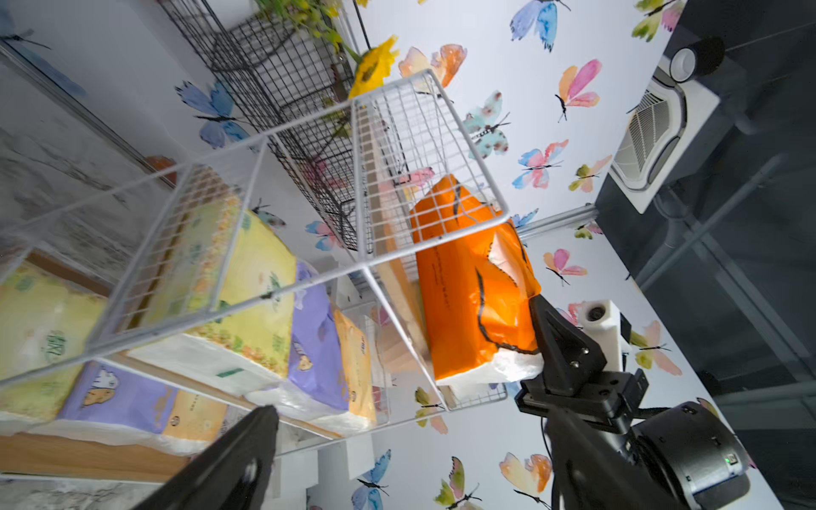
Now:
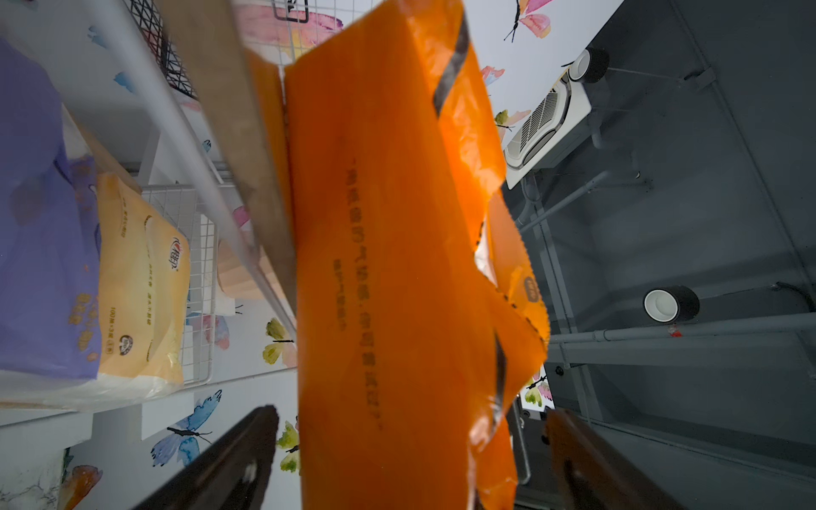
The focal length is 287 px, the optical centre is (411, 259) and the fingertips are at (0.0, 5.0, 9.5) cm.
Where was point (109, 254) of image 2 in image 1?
[343, 350]
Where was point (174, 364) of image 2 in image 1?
[372, 410]
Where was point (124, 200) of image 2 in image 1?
[343, 322]
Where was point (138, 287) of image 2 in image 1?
[353, 366]
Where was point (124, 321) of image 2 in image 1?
[351, 383]
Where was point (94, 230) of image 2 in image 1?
[338, 340]
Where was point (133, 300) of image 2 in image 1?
[353, 373]
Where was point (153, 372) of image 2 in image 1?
[364, 414]
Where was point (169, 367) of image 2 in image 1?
[369, 411]
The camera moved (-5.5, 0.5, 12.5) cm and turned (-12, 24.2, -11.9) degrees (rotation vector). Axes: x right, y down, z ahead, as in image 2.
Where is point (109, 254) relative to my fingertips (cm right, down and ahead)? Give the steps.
In image 1: (343, 350)
Lens distortion: small
With the camera's turn undone = (343, 350) rotated by (12, -24.2, 11.9) degrees = (182, 267)
Parallax in x = 182 - 109 = 73 px
Pixels from centre = 182 - 411 = -229 px
Depth = (focal length × move right - pixels from centre × move ahead) / parallax = (287 × (-5.5) - (-229) × 12.5) / 73 = (-1578.5 - (-2862.5)) / 73 = 1284 / 73 = 17.6 cm
Right of the camera = (x - centre x) × depth / focal length = (109 - 411) × 17.6 / 287 = -18.5 cm
Down from the camera = (y - centre y) × depth / focal length = (254 - 259) × 17.6 / 287 = -0.3 cm
From the fingertips = (right, down, depth) - fingertips = (-18.5, -0.3, 17.6) - (0.0, 5.0, 9.5) = (-18.5, -5.3, 8.1) cm
Between the fingers? no
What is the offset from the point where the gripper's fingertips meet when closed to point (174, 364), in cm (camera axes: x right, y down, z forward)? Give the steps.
In image 1: (372, 410)
Lens distortion: small, but non-square pixels can throw off triangulation
Depth by eye ≈ 21.1 cm
Right of the camera ≈ -17.5 cm
Down from the camera ≈ 7.2 cm
From the fingertips = (right, down, depth) - fingertips = (-17.5, 7.2, 21.1) - (0.0, 5.0, 9.5) = (-17.5, 2.2, 11.6) cm
Between the fingers? no
